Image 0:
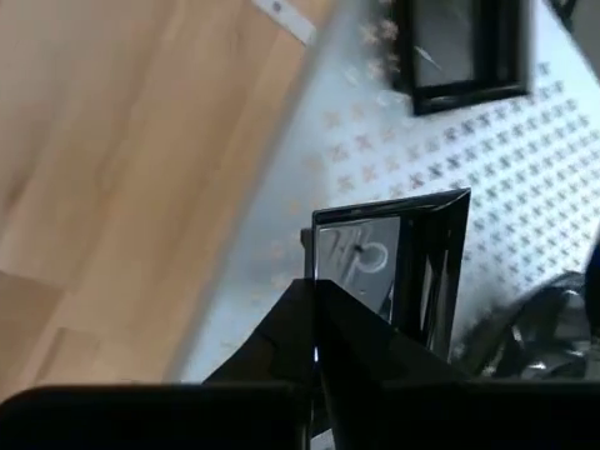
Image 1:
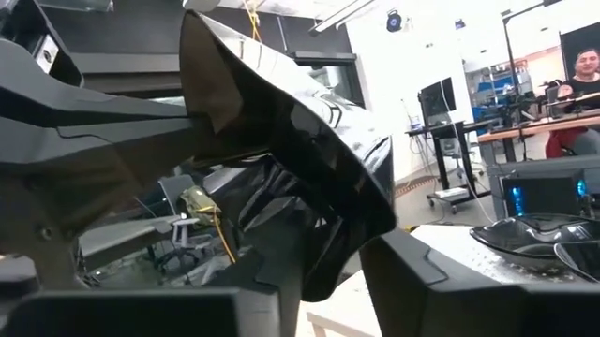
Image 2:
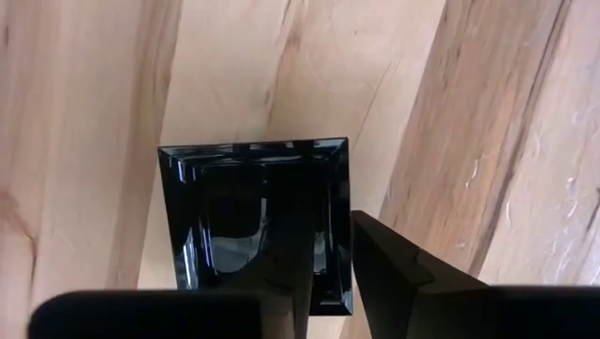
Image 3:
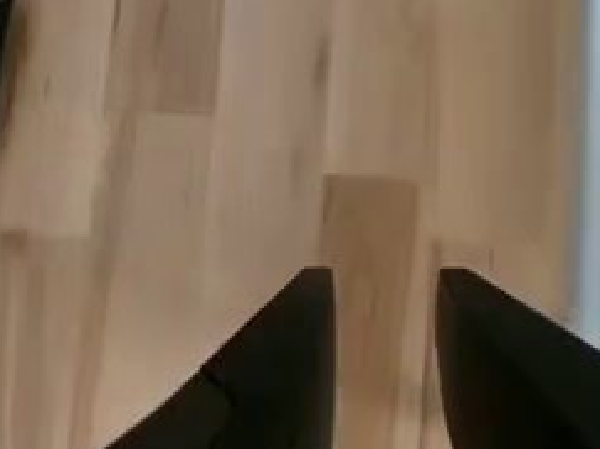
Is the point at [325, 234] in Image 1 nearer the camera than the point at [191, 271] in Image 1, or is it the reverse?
The point at [325, 234] in Image 1
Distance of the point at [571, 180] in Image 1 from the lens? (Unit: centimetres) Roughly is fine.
~216 centimetres
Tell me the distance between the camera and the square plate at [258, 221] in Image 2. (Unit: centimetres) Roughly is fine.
~10 centimetres
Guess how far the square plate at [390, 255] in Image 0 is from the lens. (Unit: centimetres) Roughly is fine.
~13 centimetres
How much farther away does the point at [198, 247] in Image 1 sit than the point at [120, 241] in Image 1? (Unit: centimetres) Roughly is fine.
~214 centimetres
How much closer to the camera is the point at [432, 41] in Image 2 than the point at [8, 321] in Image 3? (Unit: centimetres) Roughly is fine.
21 centimetres
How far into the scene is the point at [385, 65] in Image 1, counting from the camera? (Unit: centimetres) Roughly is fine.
~509 centimetres
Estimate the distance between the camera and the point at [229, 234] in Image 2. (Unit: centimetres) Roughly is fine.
~11 centimetres
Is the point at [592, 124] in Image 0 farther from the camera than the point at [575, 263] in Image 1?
Yes
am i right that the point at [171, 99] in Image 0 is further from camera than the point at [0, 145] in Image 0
Yes
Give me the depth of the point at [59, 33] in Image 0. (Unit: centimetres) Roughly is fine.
~20 centimetres
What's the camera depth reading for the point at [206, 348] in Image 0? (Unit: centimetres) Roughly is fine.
~12 centimetres
